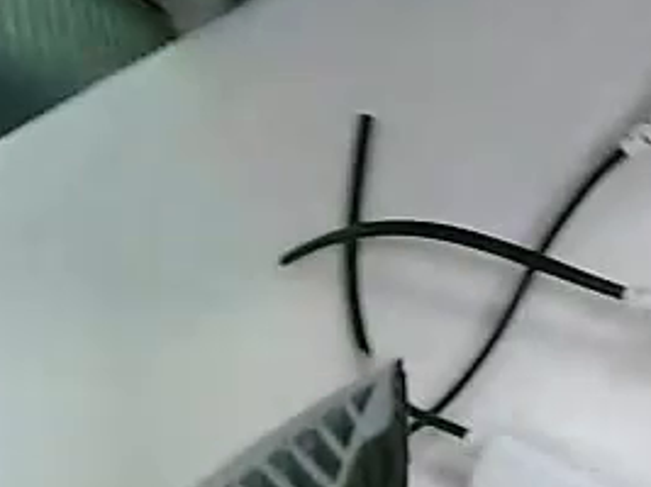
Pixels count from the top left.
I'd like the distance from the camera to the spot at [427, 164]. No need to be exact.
The depth is 336 mm.
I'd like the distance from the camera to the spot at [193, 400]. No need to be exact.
The depth is 361 mm.
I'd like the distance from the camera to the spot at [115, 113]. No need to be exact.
The depth is 399 mm.
